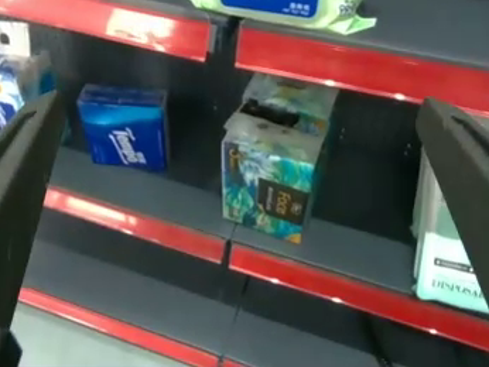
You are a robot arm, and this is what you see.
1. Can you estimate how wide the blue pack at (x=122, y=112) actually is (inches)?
5.7 in
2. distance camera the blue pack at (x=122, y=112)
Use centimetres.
78.2 cm
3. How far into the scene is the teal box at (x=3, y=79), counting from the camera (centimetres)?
78.2 cm
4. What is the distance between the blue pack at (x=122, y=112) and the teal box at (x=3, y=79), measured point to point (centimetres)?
20.7 cm
